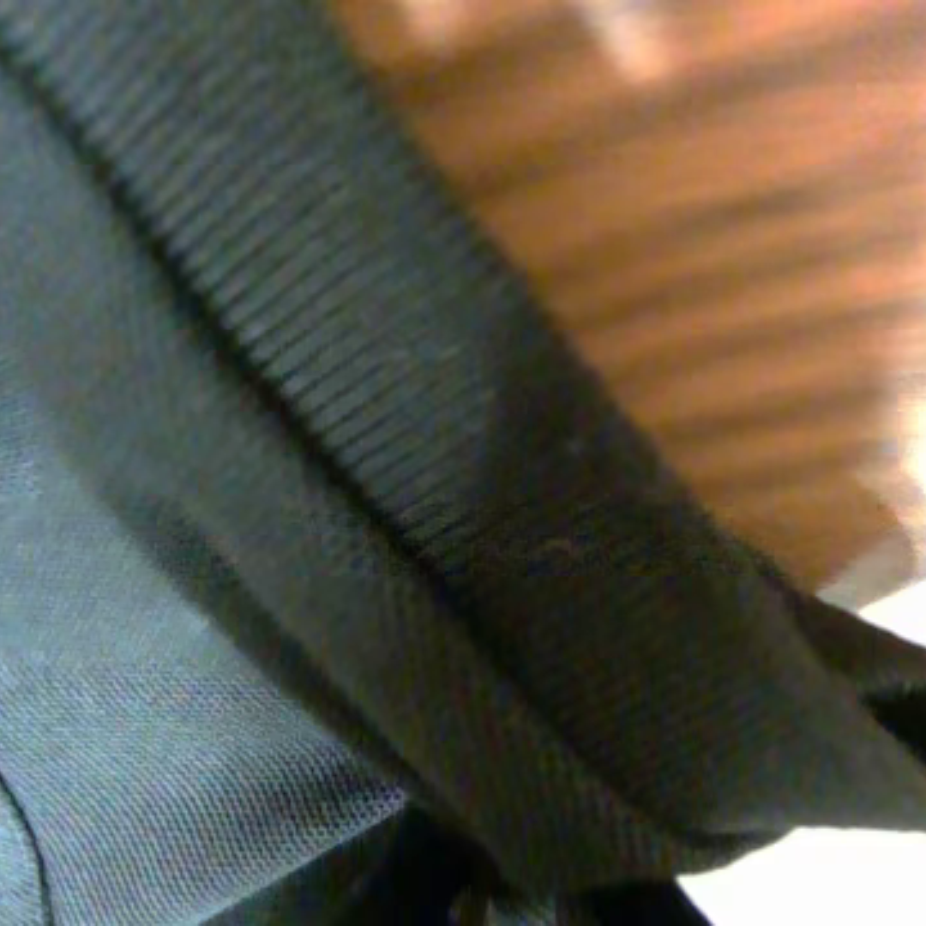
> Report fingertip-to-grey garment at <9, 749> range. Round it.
Around 3 in to the grey garment at <9, 749>.
